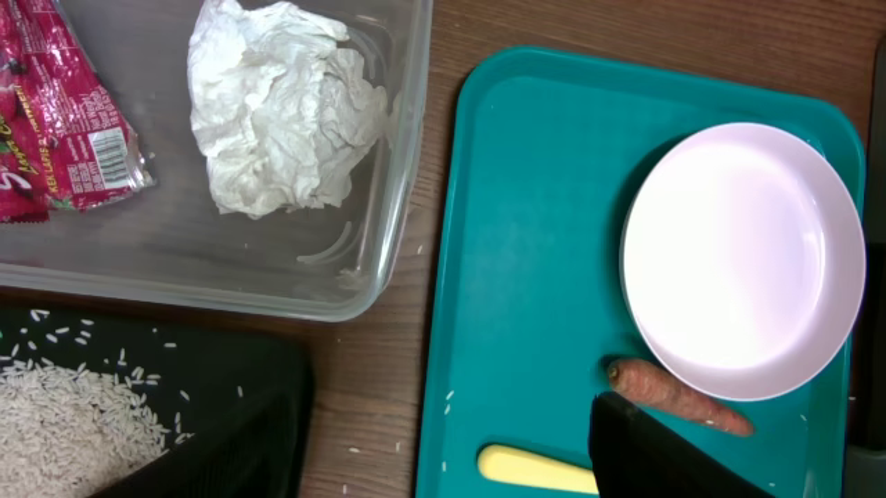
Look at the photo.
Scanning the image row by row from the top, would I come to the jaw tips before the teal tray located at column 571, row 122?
no
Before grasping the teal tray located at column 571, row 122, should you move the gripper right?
yes
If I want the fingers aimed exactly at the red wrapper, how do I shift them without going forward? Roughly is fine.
8 inches left; 0 inches up
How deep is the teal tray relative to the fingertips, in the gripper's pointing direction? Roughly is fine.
9 inches
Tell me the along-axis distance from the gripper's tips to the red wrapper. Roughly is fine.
7 inches
